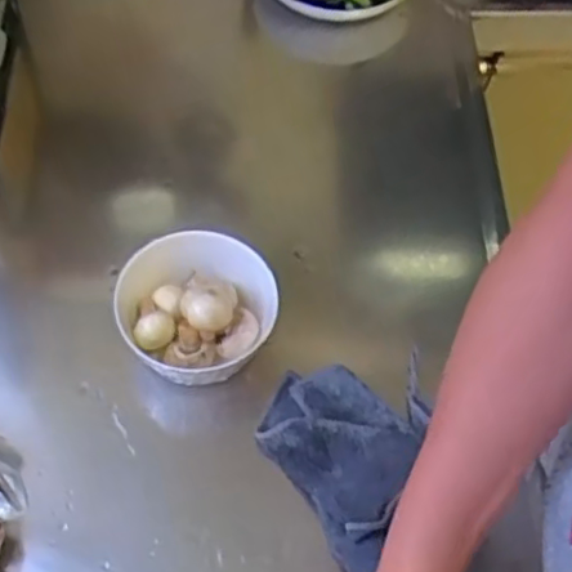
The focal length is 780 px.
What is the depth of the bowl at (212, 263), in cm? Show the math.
Opposite edges: (112, 308), (279, 308)
Real size ≈ 13.7 cm
Size in pixels = 279 − 112 = 167 px
Depth = focal length × real size ÷ size in pixels = 780 × 13.7 ÷ 167 = 64.0 cm
